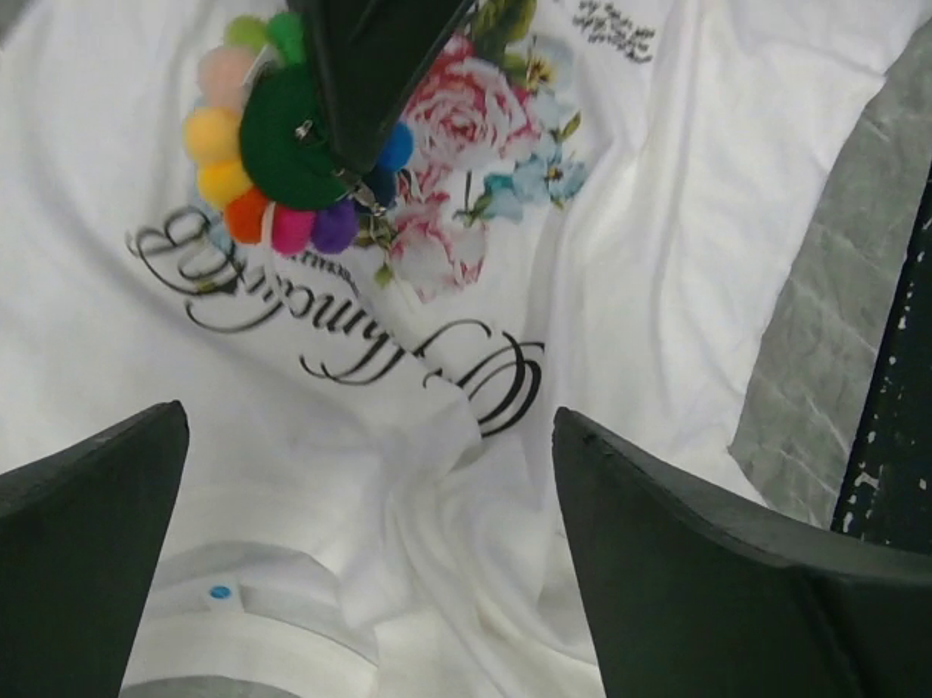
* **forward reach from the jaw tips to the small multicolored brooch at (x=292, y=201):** 8 centimetres
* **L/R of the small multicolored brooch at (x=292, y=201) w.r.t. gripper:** Left
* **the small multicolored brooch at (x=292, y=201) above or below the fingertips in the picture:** Above
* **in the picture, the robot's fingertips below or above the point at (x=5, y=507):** Above
